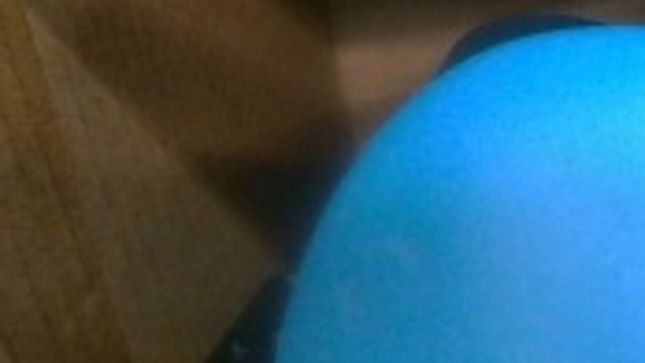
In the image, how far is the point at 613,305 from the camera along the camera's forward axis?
0.194ft

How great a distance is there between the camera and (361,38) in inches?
9.02

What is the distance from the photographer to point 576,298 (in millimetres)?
60

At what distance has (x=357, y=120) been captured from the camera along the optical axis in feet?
0.75

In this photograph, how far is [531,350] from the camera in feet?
0.20

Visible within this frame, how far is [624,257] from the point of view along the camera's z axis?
0.06 metres
